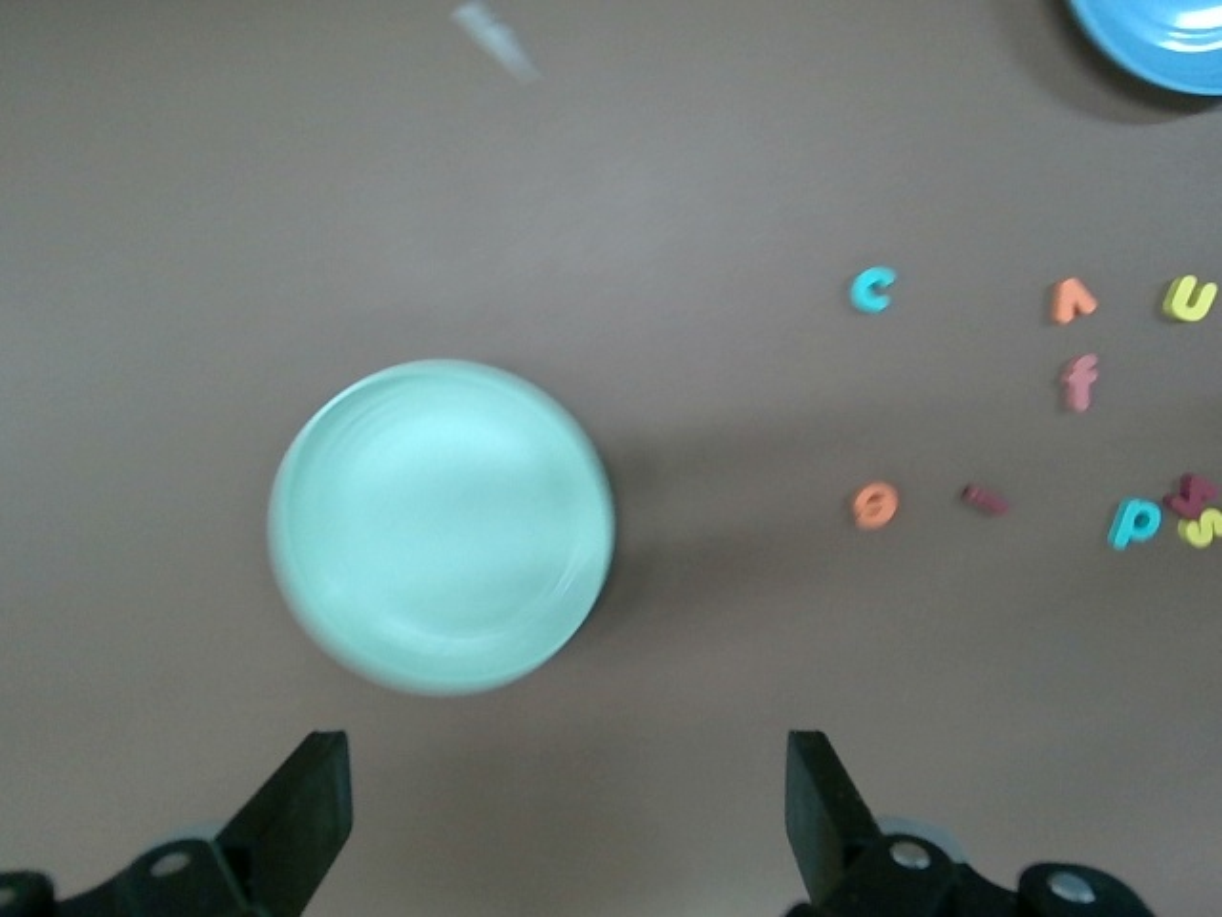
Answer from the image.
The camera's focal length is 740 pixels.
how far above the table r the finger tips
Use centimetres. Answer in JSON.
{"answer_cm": 29.5}
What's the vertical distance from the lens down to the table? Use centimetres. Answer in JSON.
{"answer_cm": 44.7}
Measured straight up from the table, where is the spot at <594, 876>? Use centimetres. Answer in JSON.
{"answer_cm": 0.0}
